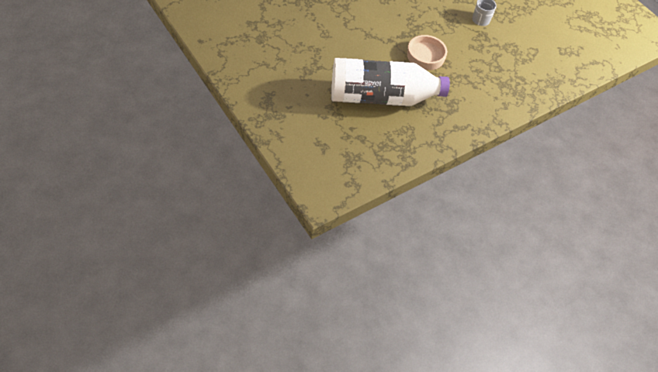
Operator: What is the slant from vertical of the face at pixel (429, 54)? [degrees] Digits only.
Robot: 90
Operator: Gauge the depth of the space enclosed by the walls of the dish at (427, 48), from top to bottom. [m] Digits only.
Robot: 0.013
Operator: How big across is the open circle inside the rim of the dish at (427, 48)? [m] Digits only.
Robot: 0.057
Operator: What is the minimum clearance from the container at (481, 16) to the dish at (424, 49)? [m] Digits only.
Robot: 0.095
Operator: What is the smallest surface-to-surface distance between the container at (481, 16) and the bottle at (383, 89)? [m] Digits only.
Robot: 0.179
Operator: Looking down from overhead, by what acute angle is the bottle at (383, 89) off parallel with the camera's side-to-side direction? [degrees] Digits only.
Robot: 0
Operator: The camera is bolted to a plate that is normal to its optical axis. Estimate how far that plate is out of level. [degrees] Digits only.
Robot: 34
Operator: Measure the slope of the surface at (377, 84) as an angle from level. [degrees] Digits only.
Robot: 49
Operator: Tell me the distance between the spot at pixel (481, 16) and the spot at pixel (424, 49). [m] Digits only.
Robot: 0.123
